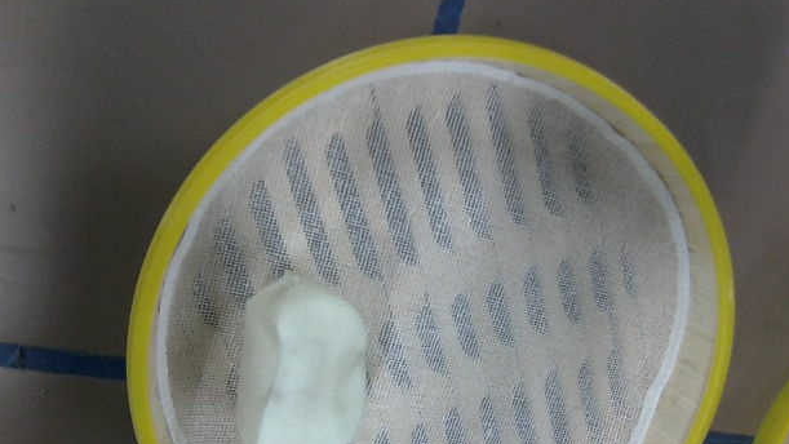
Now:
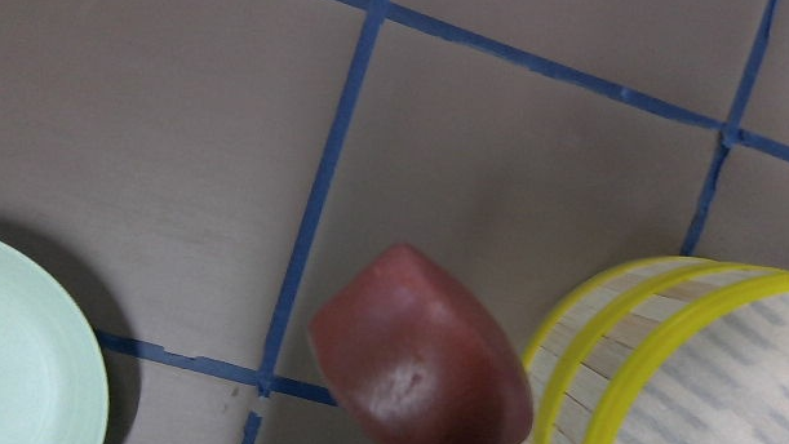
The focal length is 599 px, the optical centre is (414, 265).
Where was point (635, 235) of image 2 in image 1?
[348, 19]
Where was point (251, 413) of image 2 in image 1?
out of view
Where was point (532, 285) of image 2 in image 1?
[170, 114]
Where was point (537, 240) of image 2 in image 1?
[166, 31]
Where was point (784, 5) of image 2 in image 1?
out of view
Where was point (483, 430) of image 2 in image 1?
moved
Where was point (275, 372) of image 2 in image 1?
out of view
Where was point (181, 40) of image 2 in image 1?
out of view
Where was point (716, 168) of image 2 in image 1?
out of view
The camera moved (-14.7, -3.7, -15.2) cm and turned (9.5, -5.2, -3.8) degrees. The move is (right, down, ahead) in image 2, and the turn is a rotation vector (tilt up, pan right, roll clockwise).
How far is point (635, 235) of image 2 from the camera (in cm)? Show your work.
In image 1: (348, 19)
Lens distortion: small
Without the rotation = (348, 19) rotated by (-9.5, 5.2, 3.8) degrees = (417, 128)
Shift in x = 417 - 635 = -218 px
Pixels from centre = 417 - 414 = 3 px
Depth = (focal length * move right - pixels from centre * move ahead) / shift = (599 * (-14.7) - 3 * (-15.2)) / (-218) = (-8805.3 - (-45.6)) / (-218) = -8759.7 / (-218) = 40.2 cm
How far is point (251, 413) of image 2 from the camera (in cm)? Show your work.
In image 1: out of view, so can't triangulate
Depth: about 37.7 cm
